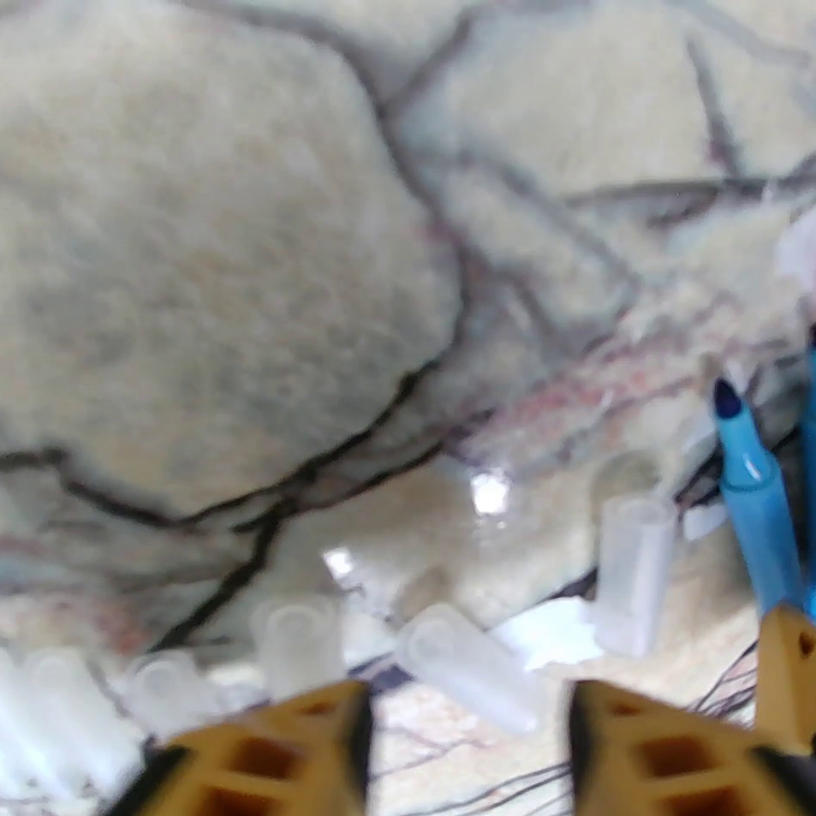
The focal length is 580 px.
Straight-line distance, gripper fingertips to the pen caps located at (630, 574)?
Measured from the fingertips, the pen caps located at (630, 574) is 4.5 centimetres away.
